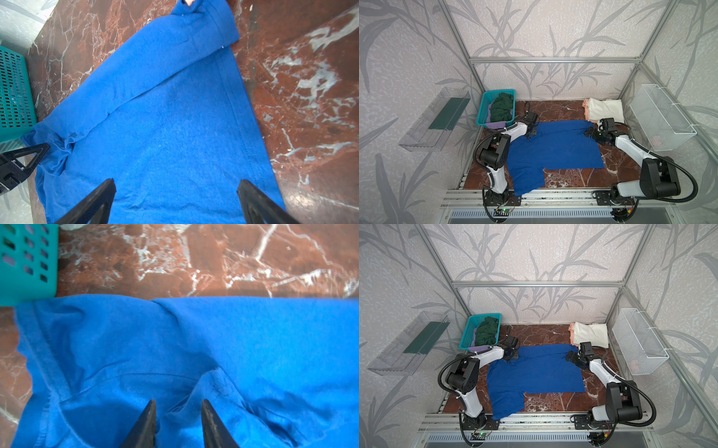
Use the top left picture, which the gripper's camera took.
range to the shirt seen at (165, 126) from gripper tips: 10.1 cm
